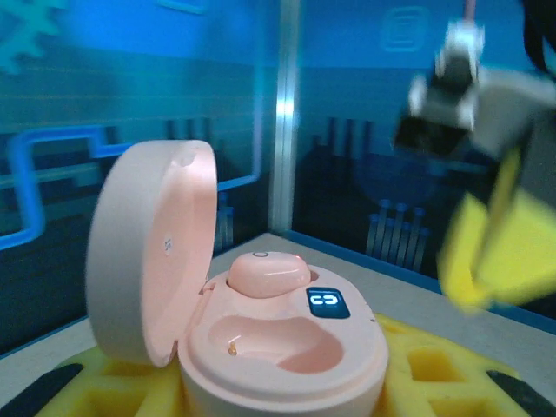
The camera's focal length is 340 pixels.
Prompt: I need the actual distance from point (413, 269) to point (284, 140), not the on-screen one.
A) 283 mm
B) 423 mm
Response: B) 423 mm

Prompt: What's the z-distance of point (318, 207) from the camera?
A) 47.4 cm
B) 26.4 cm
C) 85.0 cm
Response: C) 85.0 cm

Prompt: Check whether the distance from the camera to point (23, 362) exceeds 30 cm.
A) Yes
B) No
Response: A) Yes

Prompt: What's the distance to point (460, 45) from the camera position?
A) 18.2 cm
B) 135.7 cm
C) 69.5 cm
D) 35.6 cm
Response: A) 18.2 cm

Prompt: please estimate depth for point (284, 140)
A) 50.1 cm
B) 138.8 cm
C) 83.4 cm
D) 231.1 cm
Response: C) 83.4 cm

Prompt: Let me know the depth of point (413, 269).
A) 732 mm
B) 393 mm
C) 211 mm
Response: A) 732 mm

